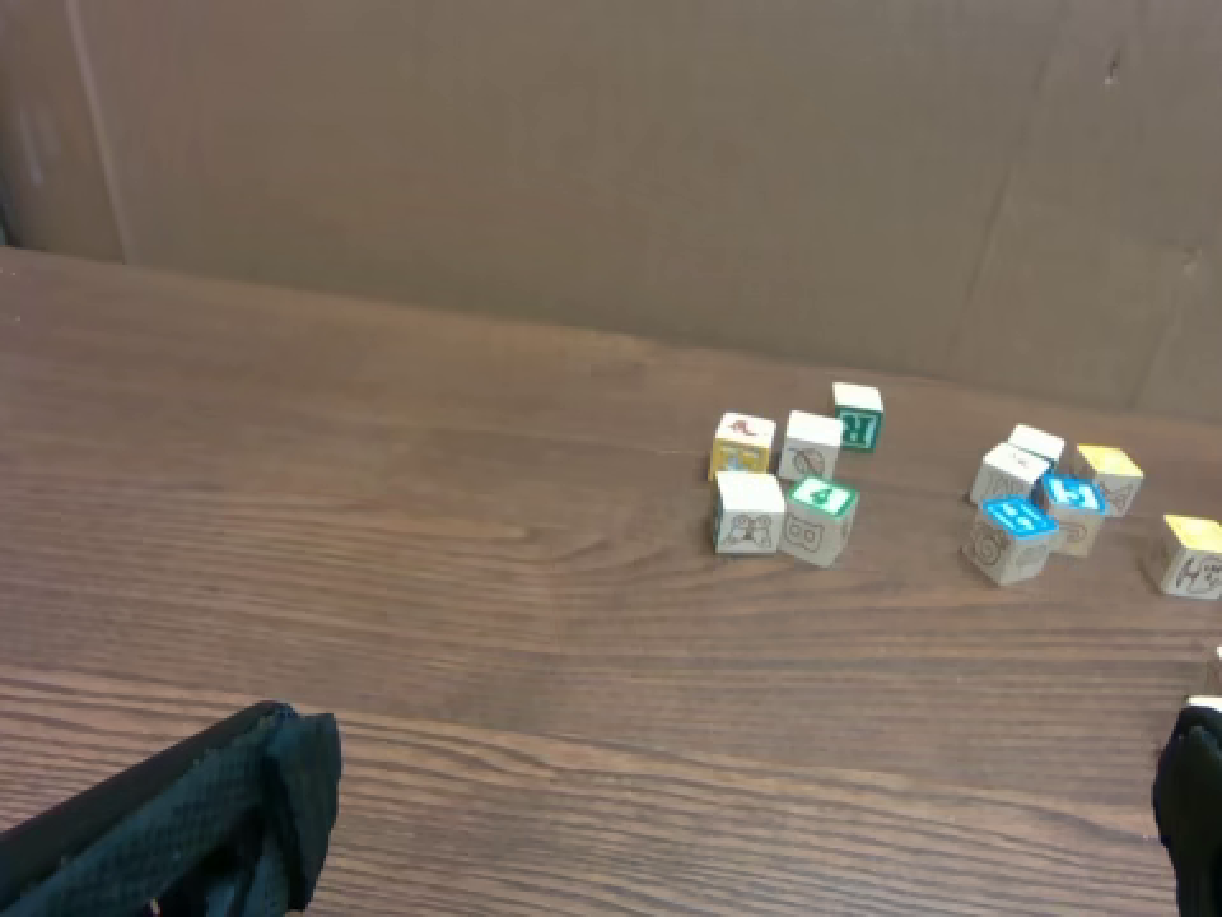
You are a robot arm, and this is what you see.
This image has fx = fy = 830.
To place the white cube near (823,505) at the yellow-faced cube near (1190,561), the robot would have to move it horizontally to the right in the image.
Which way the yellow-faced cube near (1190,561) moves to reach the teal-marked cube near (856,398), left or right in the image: left.
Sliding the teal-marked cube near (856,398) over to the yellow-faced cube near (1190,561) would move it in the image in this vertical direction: down.
